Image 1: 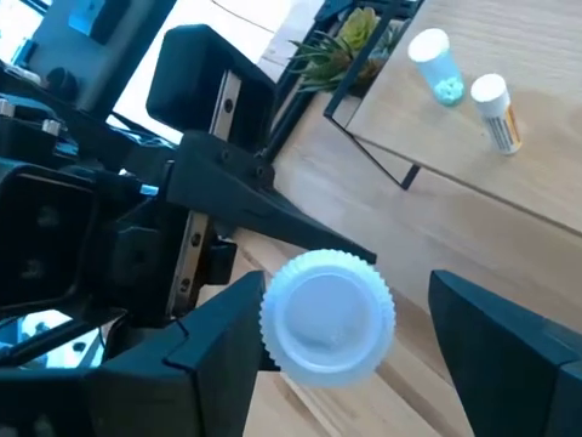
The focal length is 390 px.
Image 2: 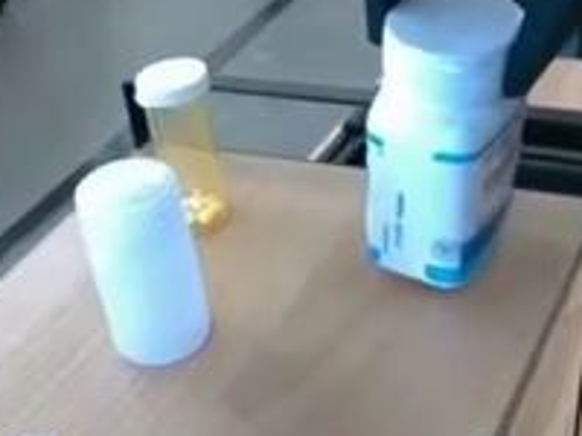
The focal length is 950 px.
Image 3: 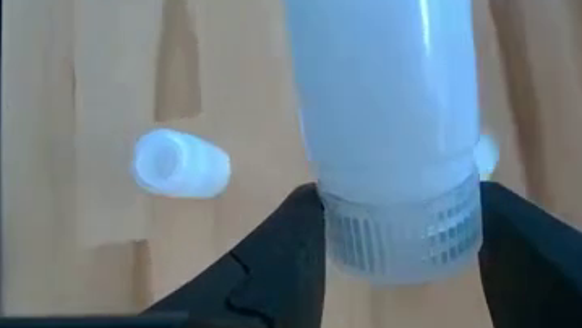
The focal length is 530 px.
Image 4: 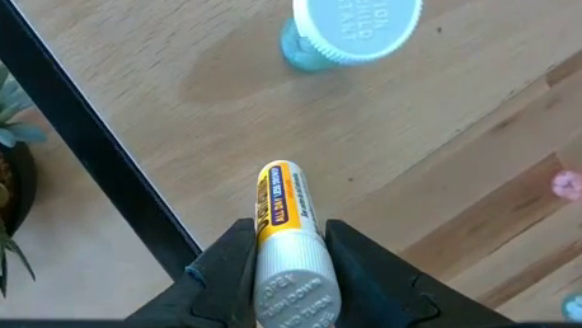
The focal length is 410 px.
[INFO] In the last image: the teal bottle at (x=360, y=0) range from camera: 8.8 cm
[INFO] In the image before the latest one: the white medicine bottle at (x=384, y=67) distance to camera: 8.5 cm
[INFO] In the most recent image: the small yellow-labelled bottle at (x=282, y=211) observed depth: 10.6 cm
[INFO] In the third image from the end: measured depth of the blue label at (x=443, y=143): 27.5 cm
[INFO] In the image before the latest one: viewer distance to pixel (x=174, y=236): 32.2 cm
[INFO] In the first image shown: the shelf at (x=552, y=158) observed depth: 25.0 cm
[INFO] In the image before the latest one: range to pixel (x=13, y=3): 36.1 cm
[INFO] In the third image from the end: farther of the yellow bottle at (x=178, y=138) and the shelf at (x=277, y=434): The yellow bottle
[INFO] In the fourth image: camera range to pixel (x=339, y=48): 8.9 cm
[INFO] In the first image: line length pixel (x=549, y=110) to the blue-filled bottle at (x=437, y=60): 8.6 cm
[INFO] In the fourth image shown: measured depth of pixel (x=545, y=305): 34.8 cm
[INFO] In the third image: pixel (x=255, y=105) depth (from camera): 31.9 cm
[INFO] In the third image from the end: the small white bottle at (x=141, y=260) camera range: 28.2 cm
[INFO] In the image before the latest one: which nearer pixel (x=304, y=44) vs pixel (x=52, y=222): Pixel (x=304, y=44)
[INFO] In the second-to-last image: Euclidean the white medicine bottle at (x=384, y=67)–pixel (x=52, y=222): 30.2 cm
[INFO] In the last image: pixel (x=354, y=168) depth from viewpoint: 15.7 cm
